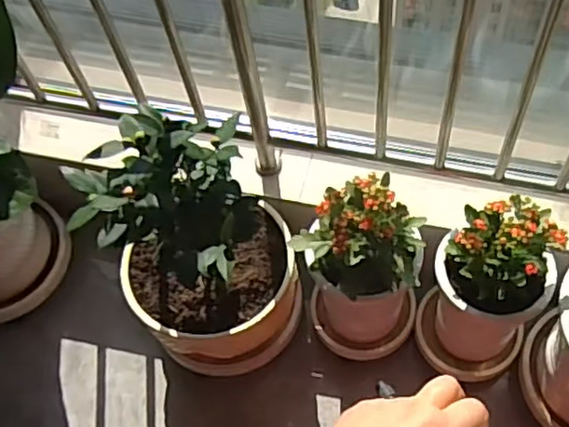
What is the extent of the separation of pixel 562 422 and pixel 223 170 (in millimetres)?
874

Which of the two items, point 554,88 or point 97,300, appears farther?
point 97,300

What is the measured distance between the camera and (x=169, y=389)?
1507 mm

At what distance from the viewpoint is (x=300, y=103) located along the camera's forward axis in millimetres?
1488

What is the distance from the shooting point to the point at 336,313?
4.735 feet

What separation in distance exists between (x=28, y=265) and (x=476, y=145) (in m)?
1.04

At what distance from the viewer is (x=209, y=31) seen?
1373 millimetres

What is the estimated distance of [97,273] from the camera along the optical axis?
1.61m

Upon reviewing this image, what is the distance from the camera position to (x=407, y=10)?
138.0 centimetres

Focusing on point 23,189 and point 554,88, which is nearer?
point 23,189

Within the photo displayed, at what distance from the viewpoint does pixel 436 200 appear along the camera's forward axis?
52.76 inches

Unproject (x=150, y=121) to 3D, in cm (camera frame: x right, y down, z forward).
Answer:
(-20.5, -14.2, 105.5)

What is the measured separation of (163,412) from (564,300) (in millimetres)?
919

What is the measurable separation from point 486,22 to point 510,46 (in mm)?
73

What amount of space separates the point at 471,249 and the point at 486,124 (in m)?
0.31

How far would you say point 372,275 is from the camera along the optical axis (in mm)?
1119

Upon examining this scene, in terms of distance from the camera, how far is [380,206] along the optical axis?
3.532 feet

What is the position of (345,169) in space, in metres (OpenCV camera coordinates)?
(0.135, -0.095, 1.417)

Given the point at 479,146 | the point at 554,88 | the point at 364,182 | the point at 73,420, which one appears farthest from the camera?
the point at 73,420

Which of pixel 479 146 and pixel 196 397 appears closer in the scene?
pixel 479 146

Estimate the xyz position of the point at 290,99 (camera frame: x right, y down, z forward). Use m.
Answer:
(0.017, -0.254, 1.472)

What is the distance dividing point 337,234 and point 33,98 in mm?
744

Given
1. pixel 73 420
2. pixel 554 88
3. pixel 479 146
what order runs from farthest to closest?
pixel 73 420 > pixel 554 88 > pixel 479 146
